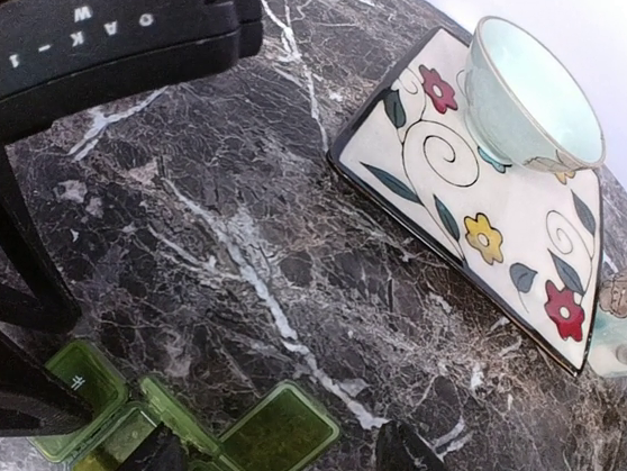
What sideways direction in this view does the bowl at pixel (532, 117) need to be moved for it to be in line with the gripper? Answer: Left.
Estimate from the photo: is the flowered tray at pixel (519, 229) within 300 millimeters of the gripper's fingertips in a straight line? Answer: Yep.
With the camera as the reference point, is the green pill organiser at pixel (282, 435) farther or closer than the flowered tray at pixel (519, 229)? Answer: Closer.
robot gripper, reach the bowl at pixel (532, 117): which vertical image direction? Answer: Up.
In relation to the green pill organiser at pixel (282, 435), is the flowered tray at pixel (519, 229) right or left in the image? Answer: Right.
